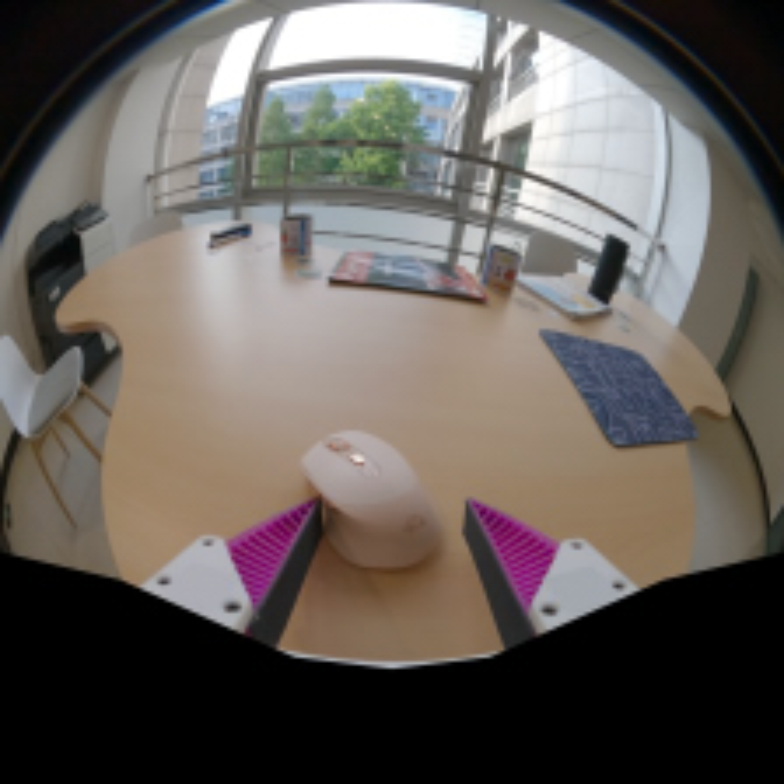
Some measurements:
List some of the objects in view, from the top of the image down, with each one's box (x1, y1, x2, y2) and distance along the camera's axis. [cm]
- metal railing: [147, 140, 658, 280]; 156.5 cm
- white chair: [522, 231, 578, 276]; 130.7 cm
- red illustrated mat: [329, 252, 486, 301]; 55.7 cm
- dark blue mouse pad: [539, 329, 696, 448]; 34.6 cm
- beige computer mouse: [301, 430, 441, 570]; 16.5 cm

